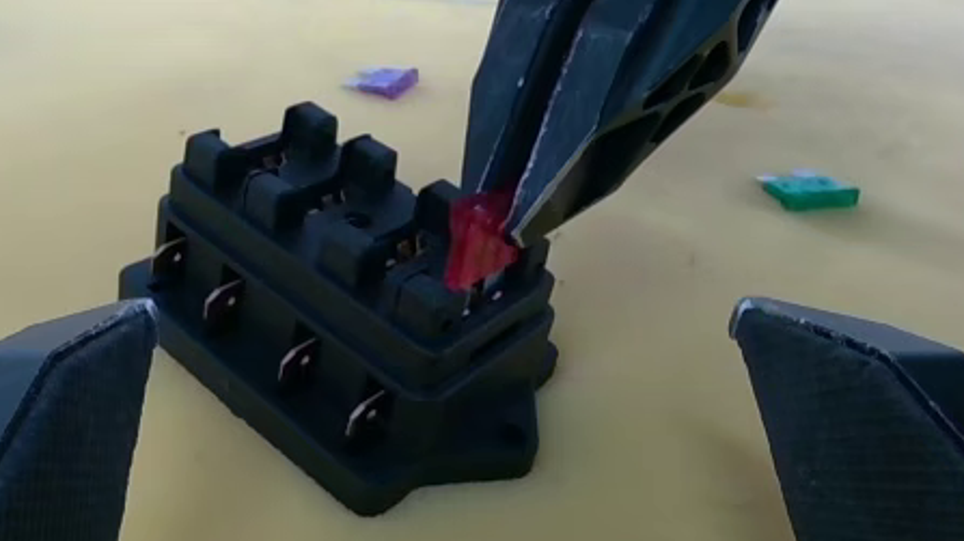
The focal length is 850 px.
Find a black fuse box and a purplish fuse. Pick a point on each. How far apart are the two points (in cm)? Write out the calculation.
Black fuse box: pixel (324, 371), depth ≈ 13.9 cm
Purplish fuse: pixel (382, 82), depth ≈ 27.1 cm
Offset across the image ≈ 7.4 cm
Depth offset = 27.1 - 13.9 = 13.2 cm
Distance = √(offset across the image² + depth offset²) = √(7.4² + 13.2²) = 15.1 cm
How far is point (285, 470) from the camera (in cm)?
13.5
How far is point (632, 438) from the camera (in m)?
0.140
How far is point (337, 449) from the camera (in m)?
0.131
